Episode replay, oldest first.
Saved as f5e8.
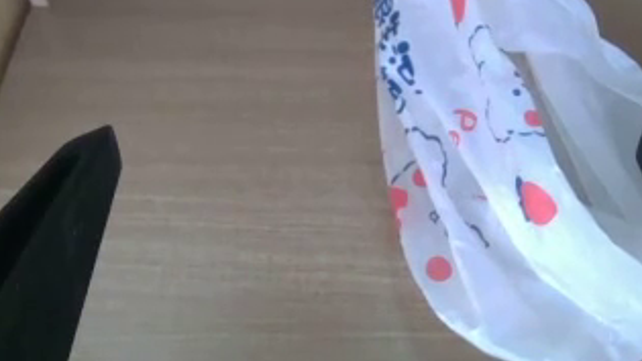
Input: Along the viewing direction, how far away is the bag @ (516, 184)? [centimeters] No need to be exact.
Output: 38
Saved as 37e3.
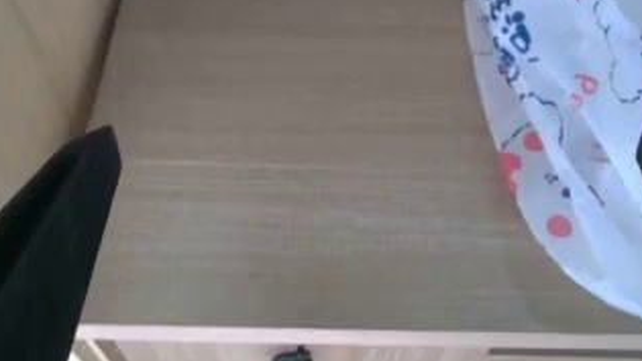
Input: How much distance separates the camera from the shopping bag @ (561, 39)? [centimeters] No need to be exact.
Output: 45
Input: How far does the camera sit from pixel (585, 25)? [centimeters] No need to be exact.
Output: 43
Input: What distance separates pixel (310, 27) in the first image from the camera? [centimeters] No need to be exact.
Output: 60
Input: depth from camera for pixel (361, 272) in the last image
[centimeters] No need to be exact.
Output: 47
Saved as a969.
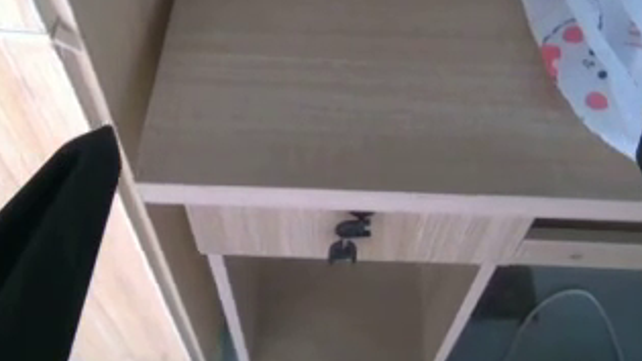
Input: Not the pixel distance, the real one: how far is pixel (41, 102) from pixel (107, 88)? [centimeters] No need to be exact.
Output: 5
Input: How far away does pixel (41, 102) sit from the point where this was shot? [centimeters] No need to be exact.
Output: 49
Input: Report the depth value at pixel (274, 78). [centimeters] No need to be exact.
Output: 56
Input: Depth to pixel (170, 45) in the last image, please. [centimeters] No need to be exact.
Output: 58
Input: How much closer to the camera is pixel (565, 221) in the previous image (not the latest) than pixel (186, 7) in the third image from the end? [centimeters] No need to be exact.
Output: 17
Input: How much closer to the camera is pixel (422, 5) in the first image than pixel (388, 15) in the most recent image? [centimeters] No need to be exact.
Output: 16
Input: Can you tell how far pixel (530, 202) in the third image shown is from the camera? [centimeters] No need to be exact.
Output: 51
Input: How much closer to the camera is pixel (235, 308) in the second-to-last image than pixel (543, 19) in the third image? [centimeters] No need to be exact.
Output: 11
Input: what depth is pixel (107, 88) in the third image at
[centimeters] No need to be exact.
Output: 52
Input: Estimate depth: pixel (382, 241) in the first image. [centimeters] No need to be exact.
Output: 48
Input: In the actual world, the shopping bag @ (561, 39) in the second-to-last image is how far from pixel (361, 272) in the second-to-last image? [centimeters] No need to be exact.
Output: 20
